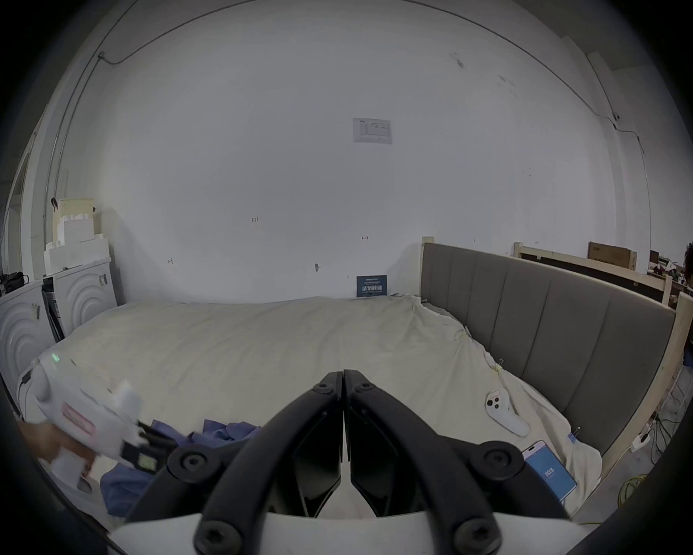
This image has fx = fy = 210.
1. Measured from the camera, is point (185, 319) farther than point (255, 153)?
A. Yes B. No
B. No
2. Measured from the camera, is point (385, 397) farther than point (352, 129)?
A. No B. Yes
A. No
3. Measured from the camera, is point (438, 259) farther than point (471, 169)?
A. Yes B. No
B. No
4. How far is point (380, 269) from where the picture was taken?
A. 544.8 cm B. 121.2 cm C. 256.9 cm D. 57.1 cm
B. 121.2 cm
